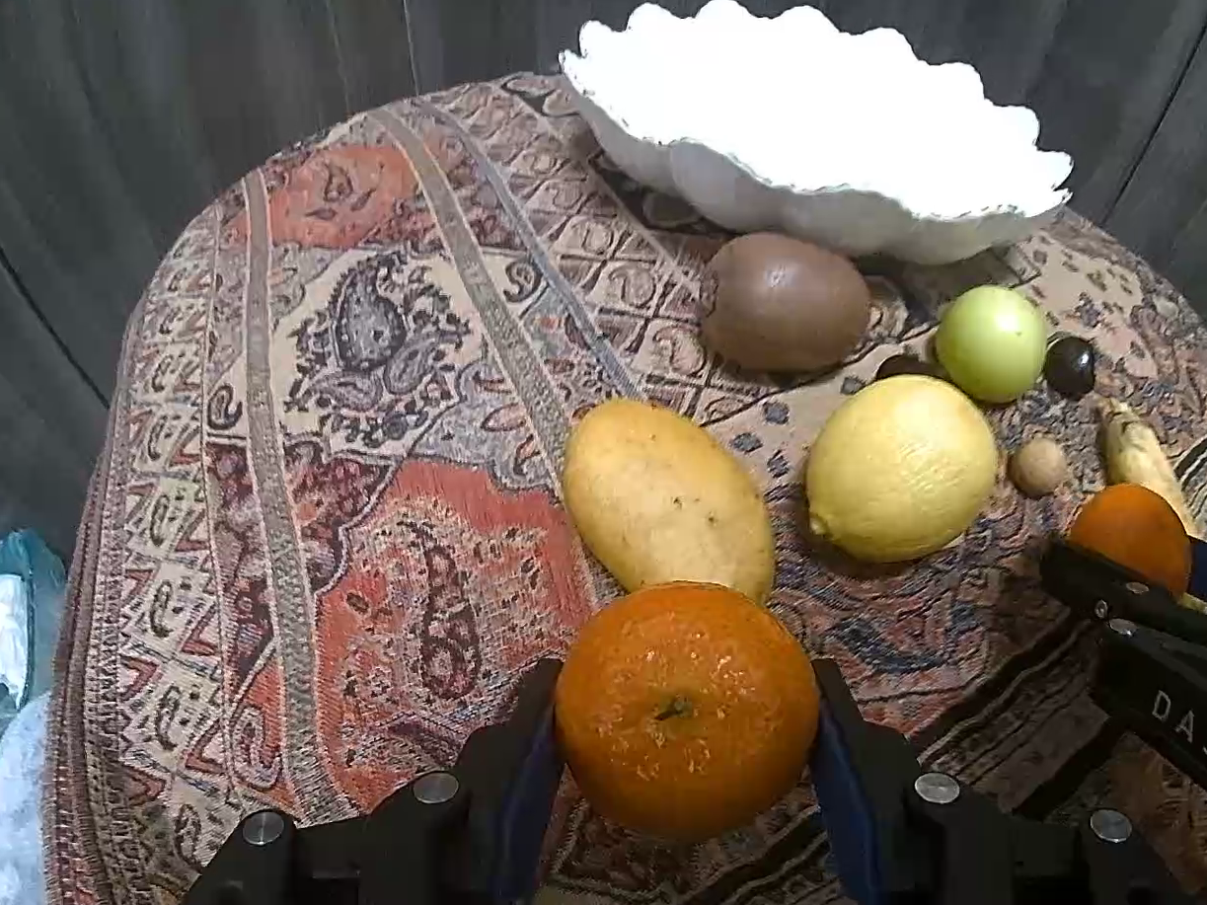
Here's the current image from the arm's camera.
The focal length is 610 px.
Operator: With x increasing to the right across the image, is the x-coordinate of the mandarin seen at (683, 693) greater than that of the green apple?
Robot: no
Operator: If the white scalloped bowl seen at (798, 127) had to be moved to sit on the centre marker, should it go right or left?
Robot: left
Operator: Would the green apple need a longer hook than the mandarin seen at (683, 693) to pull it in to the camera?
Robot: yes
Operator: Would shifting the green apple a little to the left in the picture bring it closer to the mandarin seen at (683, 693) there?
Robot: yes
Operator: To keep the part of the white scalloped bowl seen at (798, 127) in view, which half of the photo should you cover, the left or right?
Robot: left
Operator: If the hand sits mid-frame, which side of it, left or right, has more room to spare because of the small brown nut-like fruit seen at (1039, 466)?
Robot: left
